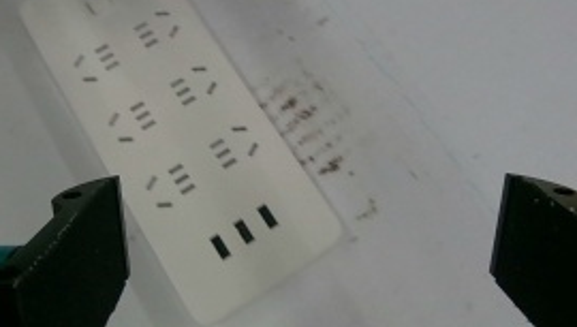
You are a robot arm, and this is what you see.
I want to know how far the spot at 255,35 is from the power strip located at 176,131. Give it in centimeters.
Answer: 9.0cm
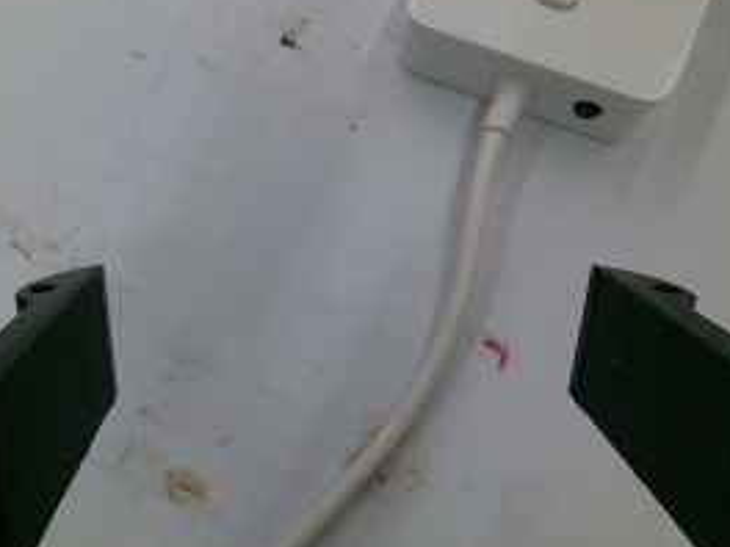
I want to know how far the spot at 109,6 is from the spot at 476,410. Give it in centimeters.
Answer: 20.6cm
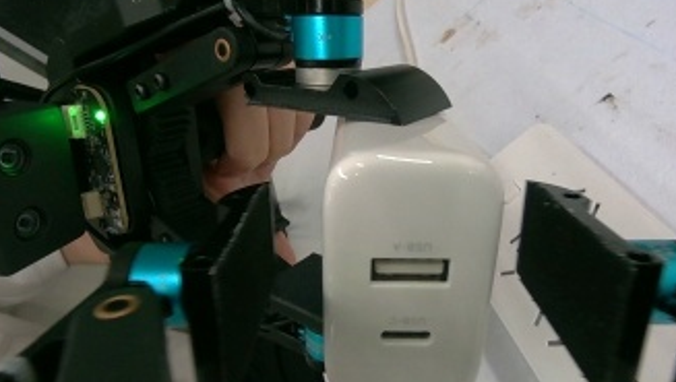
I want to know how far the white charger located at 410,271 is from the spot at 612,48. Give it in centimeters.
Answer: 28.4cm
